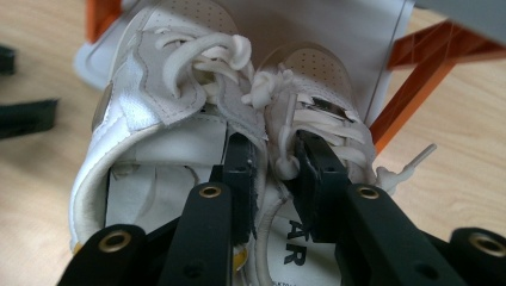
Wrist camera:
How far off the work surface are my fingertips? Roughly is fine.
4 inches
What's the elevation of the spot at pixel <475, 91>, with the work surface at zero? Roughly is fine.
0 inches
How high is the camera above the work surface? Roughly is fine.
8 inches
